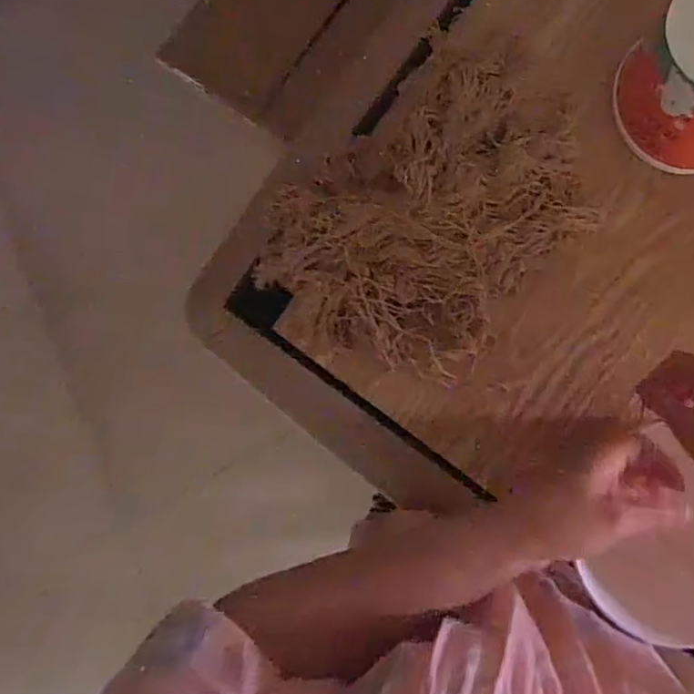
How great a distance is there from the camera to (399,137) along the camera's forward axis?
555mm

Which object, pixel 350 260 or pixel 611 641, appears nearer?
pixel 611 641

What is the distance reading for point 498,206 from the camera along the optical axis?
0.520 meters

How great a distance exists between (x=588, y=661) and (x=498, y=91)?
48.8 centimetres

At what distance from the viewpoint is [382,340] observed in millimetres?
584

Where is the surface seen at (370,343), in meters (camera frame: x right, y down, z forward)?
(0.026, -0.006, 0.588)

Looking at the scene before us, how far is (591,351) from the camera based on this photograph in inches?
21.72

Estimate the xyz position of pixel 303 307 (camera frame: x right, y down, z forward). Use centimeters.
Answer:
(-4.0, -4.4, 59.9)

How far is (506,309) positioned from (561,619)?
0.274 meters

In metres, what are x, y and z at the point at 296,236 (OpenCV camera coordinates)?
(-0.048, -0.113, 0.580)

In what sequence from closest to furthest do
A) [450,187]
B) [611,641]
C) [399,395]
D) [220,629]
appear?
[220,629]
[611,641]
[450,187]
[399,395]

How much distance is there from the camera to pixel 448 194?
20.45 inches

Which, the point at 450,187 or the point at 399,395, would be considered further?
the point at 399,395

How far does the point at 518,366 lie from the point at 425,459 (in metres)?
0.131

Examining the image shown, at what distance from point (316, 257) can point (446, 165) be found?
15.8cm

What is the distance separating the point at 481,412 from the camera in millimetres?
576

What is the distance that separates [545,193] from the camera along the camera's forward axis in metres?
0.526

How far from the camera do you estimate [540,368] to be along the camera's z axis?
56.5cm

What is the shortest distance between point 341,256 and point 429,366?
0.141 m

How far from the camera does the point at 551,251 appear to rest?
0.549 m

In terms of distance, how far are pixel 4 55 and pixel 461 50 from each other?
0.400 m

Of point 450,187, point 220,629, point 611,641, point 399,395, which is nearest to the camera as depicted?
point 220,629
